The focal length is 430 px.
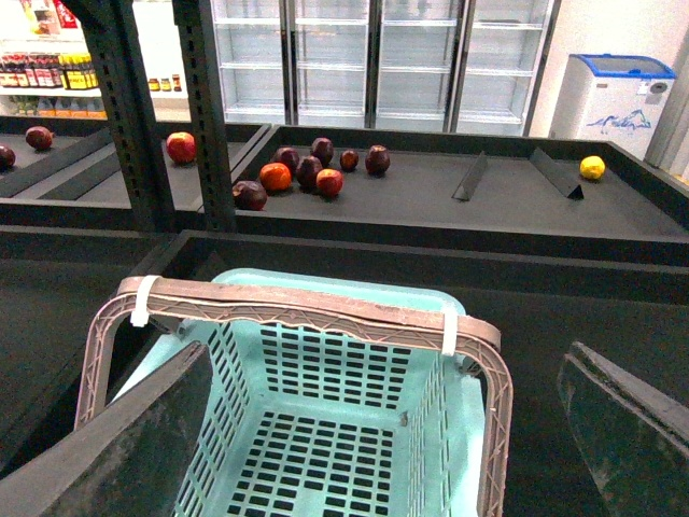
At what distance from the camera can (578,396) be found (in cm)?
9.3

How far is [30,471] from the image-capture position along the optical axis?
6.1cm

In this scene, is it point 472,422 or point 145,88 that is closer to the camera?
point 472,422

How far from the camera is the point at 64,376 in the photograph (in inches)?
21.23

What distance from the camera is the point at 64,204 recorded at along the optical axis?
0.969 m

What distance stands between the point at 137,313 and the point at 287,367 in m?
0.284

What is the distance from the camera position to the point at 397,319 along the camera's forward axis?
275mm

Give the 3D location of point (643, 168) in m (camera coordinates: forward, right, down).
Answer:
(1.295, 0.910, -0.290)

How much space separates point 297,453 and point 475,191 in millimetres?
1000

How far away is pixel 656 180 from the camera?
1233 millimetres

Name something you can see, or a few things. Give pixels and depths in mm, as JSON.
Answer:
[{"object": "basket", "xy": [322, 371], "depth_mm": 559}]

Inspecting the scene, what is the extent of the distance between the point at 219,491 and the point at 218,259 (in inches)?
18.48

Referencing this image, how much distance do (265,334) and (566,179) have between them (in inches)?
44.22

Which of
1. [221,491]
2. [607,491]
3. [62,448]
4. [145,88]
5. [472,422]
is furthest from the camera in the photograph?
[145,88]

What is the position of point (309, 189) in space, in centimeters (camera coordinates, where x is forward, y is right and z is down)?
(127.0, -10.2, -22.1)

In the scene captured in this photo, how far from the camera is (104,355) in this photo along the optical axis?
1.060 feet

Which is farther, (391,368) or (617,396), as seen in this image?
(391,368)

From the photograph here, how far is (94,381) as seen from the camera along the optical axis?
32.2cm
